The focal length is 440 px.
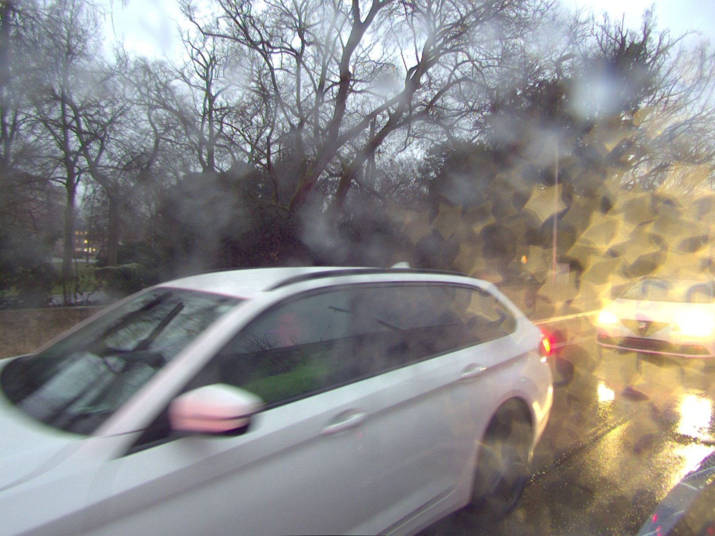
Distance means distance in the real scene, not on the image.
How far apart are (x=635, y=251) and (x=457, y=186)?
1434 cm

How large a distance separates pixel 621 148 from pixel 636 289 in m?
13.8

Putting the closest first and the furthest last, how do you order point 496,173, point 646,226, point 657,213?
point 496,173 < point 646,226 < point 657,213

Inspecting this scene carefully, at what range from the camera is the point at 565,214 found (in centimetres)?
1943

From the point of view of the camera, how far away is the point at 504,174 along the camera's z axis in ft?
53.4

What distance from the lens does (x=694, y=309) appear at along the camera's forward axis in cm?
737

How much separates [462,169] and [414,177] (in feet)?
26.0

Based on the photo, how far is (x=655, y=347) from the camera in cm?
744

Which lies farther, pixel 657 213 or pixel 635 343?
pixel 657 213

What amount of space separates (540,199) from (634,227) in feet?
30.1

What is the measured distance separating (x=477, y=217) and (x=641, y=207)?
17985mm

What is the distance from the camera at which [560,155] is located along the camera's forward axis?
20.4 m

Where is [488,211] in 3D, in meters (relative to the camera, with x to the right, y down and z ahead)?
(4.33, -1.79, 14.90)

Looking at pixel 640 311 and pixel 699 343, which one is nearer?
pixel 699 343

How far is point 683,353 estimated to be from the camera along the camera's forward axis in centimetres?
715

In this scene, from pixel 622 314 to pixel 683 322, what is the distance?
0.85m

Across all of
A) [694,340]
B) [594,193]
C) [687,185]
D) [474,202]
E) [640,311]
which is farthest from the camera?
[687,185]

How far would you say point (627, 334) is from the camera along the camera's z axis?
7545mm

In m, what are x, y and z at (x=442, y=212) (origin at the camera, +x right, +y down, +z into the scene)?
(3.00, -1.90, 15.96)

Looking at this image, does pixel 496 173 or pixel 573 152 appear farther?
pixel 573 152

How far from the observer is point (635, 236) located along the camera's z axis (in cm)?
2598

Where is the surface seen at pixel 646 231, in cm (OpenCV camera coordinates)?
(1637, -200, 2602)

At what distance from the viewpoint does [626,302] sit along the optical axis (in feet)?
26.0
